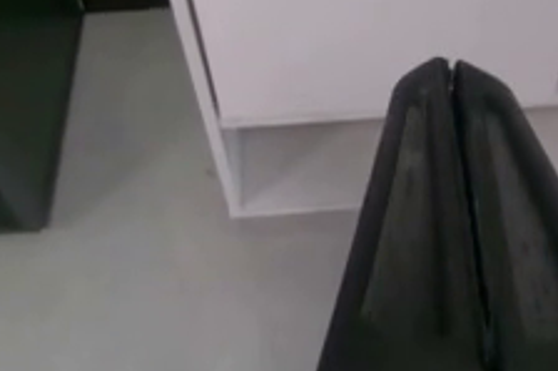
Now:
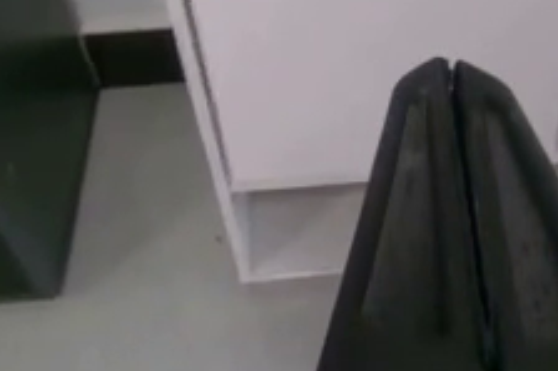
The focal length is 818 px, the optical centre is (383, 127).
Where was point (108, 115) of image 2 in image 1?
[93, 42]
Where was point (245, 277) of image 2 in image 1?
[235, 212]
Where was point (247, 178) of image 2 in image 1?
[238, 114]
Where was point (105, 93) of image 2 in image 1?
[90, 18]
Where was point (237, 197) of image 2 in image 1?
[227, 134]
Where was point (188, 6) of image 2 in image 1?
out of view
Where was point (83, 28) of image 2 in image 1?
out of view
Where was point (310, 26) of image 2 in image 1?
out of view
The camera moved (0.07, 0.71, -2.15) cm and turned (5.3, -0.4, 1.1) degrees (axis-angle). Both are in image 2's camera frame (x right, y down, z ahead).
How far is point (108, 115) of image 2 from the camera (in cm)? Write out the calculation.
Same point in image 1: (93, 42)
Lens distortion: small
Corrected for the turn = (93, 42) rotated by (-5.3, 0.4, -1.1) degrees = (100, 124)
Parallax in y = 124 − 115 = 9 px, too small to triangulate
Estimated depth ≈ 72.2 cm
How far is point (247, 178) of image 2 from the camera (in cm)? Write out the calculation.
Same point in image 1: (238, 114)
Lens distortion: small
Corrected for the turn = (238, 114) rotated by (-5.3, 0.4, -1.1) degrees = (244, 192)
Parallax in y = 192 − 178 = 14 px
Pixels from centre = 192 − 127 = 65 px
Depth = (focal length × move down − pixels from centre × move ahead) ÷ parallax = (818 × 0.71 − 65 × (-2.15)) ÷ 14 = (580.78 − (-139.75)) ÷ 14 = 720.53 ÷ 14 = 51.5 cm
